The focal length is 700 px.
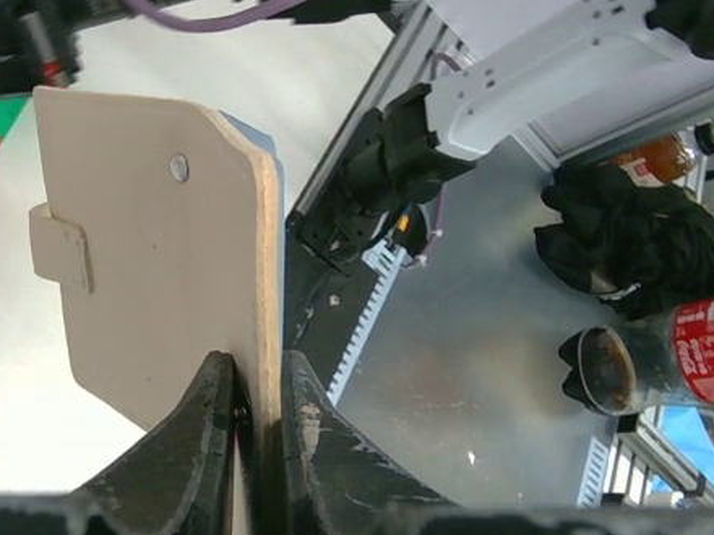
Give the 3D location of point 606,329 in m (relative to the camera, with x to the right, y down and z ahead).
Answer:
(0.283, 0.072, 0.850)

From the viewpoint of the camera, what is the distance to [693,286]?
37.27 inches

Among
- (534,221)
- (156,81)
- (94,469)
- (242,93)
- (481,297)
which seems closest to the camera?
(94,469)

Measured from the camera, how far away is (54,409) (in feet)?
1.58

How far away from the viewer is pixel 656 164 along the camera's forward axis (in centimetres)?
96.9

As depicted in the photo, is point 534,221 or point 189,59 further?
point 534,221

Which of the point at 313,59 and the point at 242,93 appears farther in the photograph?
the point at 313,59

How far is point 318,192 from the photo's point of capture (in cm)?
69.1

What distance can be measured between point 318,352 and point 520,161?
1.443ft

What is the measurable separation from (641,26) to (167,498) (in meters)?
0.48

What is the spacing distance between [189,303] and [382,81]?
0.69 metres

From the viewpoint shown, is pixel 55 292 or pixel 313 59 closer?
pixel 55 292

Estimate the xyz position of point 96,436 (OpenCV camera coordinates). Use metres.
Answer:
(-0.193, 0.126, 0.497)

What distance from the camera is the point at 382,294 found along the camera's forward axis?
28.26 inches

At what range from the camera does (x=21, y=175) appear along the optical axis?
1.679ft

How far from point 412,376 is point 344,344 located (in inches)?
3.53

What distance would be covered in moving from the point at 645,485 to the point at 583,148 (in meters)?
0.44

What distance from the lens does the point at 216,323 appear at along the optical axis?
14.3 cm

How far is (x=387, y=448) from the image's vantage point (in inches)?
26.36

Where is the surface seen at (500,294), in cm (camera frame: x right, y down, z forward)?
(16.3, 3.1, 84.2)

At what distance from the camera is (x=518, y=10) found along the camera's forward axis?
2.861ft

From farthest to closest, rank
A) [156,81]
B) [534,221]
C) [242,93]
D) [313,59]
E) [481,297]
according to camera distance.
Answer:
[534,221]
[481,297]
[313,59]
[242,93]
[156,81]

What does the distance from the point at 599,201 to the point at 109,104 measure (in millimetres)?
832
